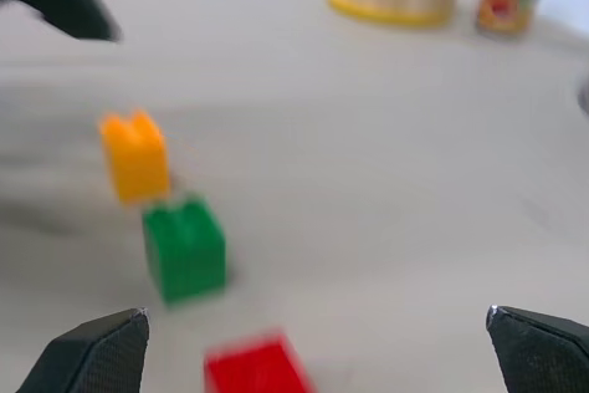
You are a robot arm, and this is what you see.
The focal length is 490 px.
Q1. Sliding the small yellow-orange studded plastic cube at <133, 142> straight sideways in the image until it meets the red cube at <260, 392>, which direction would it travel: left or right?
A1. right

Q2. After a 90-degree counterclockwise rotation of the image, is the small yellow-orange studded plastic cube at <133, 142> positioned below or above the red cube at <260, 392>?
A2. below

Q3. Towing the small yellow-orange studded plastic cube at <133, 142> and the red cube at <260, 392> away from the lens together, is the red cube at <260, 392> the trailing one?
A3. yes

Q4. If this image loads line by line from the bottom up, which of the small yellow-orange studded plastic cube at <133, 142> or the green cube at <185, 241> appears on screen first?
A4. the green cube

Q5. Would a depth camera at this viewpoint give the red cube at <260, 392> a lesser depth reading than the small yellow-orange studded plastic cube at <133, 142>?
A5. yes

